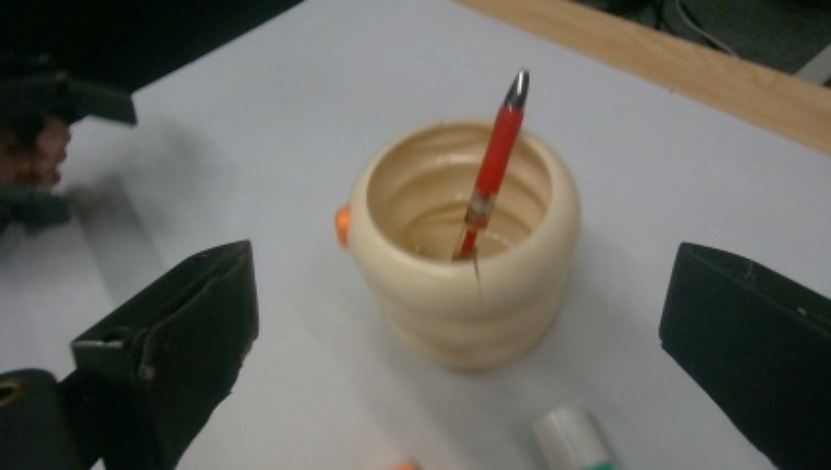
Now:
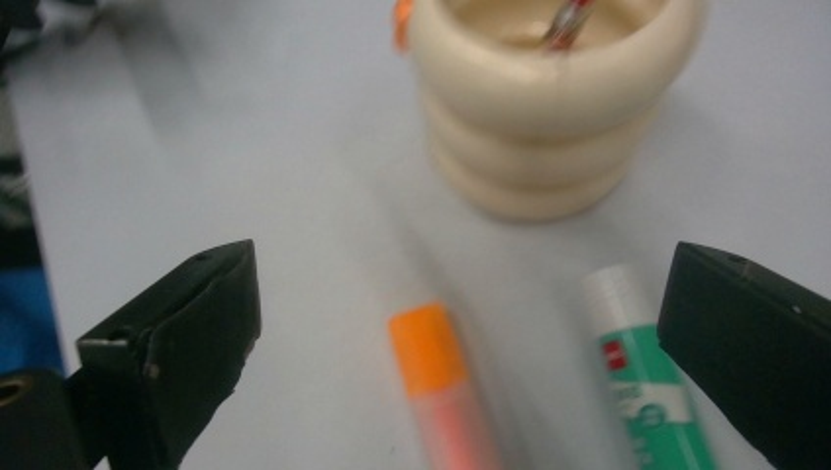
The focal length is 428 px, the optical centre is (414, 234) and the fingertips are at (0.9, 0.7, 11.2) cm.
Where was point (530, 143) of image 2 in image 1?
[465, 321]
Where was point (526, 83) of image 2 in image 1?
[449, 277]
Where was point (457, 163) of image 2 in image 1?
[408, 332]
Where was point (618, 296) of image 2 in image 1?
[568, 439]
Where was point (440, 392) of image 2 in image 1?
out of view
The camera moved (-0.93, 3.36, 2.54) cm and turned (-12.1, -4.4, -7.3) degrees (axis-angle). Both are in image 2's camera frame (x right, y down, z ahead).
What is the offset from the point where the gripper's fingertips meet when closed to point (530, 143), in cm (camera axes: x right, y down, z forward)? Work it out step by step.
In image 1: (465, 321)
Lens distortion: small
Corrected for the turn = (465, 321) rotated by (12.1, 4.4, 7.3) degrees = (492, 238)
Shift in y = 238 − 143 = 95 px
Pixels from centre = 238 − 234 = 4 px
Depth = (focal length × move down − pixels from centre × move ahead) ÷ shift = (428 × 3.36 − 4 × 2.54) ÷ 95 = (1438.08 − 10.16) ÷ 95 = 1427.92 ÷ 95 = 15.0 cm
Right of the camera = (x − centre x) × depth ÷ focal length = (530 − 414) × 15.0 ÷ 428 = 4.1 cm
Down from the camera = (y − centre y) × depth ÷ focal length = (143 − 234) × 15.0 ÷ 428 = -3.2 cm
Offset = (right, down, depth) − fingertips = (4.1, -3.2, 15.0) − (0.9, 0.7, 11.2) = (3.2, -3.9, 3.8) cm
Between the fingers? no
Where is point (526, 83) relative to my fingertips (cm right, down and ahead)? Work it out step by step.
In image 1: (449, 277)
Lens distortion: small
Corrected for the turn = (449, 277) rotated by (12.1, 4.4, 7.3) degrees = (482, 193)
Shift in y = 193 − 83 = 110 px
Pixels from centre = 193 − 234 = -41 px
Depth = (focal length × move down − pixels from centre × move ahead) ÷ shift = (428 × 3.36 − (-41) × 2.54) ÷ 110 = (1438.08 − (-104.14)) ÷ 110 = 1542.22 ÷ 110 = 14.0 cm
Right of the camera = (x − centre x) × depth ÷ focal length = (526 − 414) × 14.0 ÷ 428 = 3.7 cm
Down from the camera = (y − centre y) × depth ÷ focal length = (83 − 234) × 14.0 ÷ 428 = -4.9 cm
Offset = (right, down, depth) − fingertips = (3.7, -4.9, 14.0) − (0.9, 0.7, 11.2) = (2.8, -5.6, 2.8) cm
Between the fingers? no
